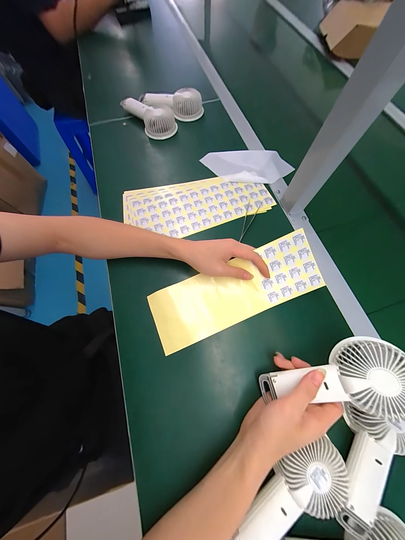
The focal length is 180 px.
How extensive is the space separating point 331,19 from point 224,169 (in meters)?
0.855

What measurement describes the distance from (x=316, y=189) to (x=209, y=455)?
1.560ft

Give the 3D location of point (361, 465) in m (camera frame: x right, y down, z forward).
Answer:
(0.203, 0.250, 0.224)

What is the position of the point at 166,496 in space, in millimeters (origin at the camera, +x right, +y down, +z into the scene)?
(-48, 300, 233)

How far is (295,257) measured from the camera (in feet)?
1.008

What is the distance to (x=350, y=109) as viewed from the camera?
0.217 meters

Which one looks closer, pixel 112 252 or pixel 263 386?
pixel 263 386

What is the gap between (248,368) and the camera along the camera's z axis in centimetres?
28.4

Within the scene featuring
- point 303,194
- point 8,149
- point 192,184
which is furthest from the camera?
point 8,149

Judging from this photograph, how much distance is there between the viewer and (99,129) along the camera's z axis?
0.518 m

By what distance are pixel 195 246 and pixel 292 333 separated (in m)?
0.218

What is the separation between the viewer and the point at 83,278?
1.129 metres

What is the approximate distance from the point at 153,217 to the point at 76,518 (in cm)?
76.4

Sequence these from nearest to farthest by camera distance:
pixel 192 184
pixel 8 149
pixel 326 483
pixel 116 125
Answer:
pixel 326 483, pixel 192 184, pixel 116 125, pixel 8 149

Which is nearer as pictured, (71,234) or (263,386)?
(263,386)

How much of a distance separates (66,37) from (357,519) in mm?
1265

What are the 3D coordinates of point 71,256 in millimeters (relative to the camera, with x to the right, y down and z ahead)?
(-831, -87, 1111)

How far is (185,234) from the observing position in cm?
37.5

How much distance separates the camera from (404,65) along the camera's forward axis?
0.589 feet

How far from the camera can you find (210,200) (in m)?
0.403

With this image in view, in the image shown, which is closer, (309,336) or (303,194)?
(309,336)

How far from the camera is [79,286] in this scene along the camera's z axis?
112.1 cm

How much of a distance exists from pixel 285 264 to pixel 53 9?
97.2 centimetres
